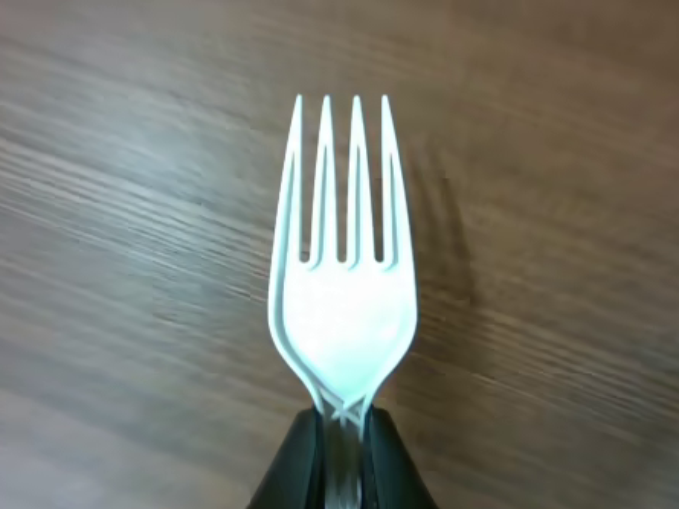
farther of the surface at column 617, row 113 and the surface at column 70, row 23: the surface at column 70, row 23
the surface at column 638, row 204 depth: 5 inches
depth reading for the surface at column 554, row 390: 5 inches
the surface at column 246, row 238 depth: 5 inches
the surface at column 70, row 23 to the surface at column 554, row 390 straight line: 7 inches
